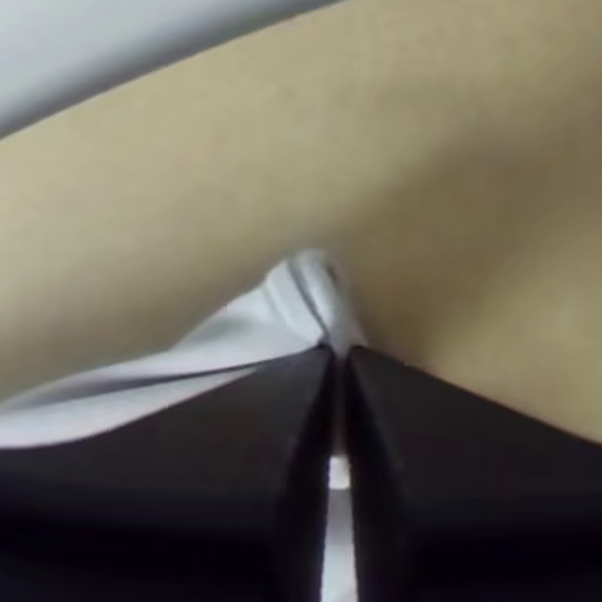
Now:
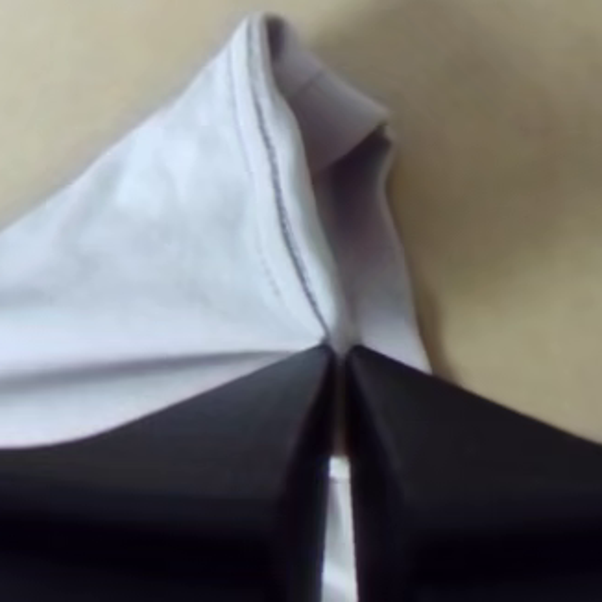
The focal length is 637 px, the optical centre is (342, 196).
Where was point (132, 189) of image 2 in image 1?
out of view
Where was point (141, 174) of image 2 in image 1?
hidden
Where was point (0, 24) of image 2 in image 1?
out of view
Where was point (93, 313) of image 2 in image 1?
out of view
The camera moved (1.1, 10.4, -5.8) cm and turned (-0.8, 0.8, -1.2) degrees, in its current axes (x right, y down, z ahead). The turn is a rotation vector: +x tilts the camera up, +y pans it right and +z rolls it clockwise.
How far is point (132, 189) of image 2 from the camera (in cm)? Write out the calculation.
Match in image 1: out of view, so can't triangulate
Depth by eye ≈ 18.8 cm
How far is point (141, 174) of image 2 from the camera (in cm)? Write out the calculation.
Match in image 1: hidden, so can't triangulate
Depth by eye ≈ 18.7 cm
